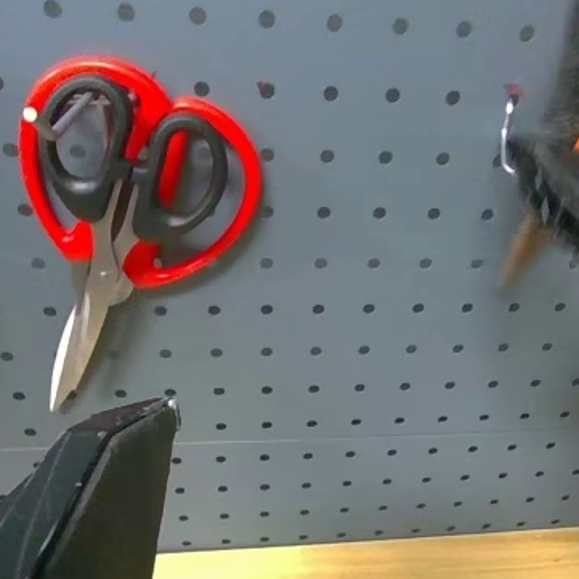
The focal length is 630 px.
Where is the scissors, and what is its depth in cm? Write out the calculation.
Pixel: (119, 202)
Opposite edges: (50, 235), (254, 211)
Size in pixels = sqrt((254 - 50)**2 + (235 - 211)**2) = 205 px
True size ~ 8.1 cm
Depth = focal length * true size / size in pixels = 630 * 8.1 / 205 = 24.9 cm
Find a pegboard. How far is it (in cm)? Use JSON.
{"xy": [372, 393], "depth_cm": 33.4}
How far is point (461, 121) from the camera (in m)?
0.250
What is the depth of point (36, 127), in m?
0.217
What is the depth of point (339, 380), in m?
0.326
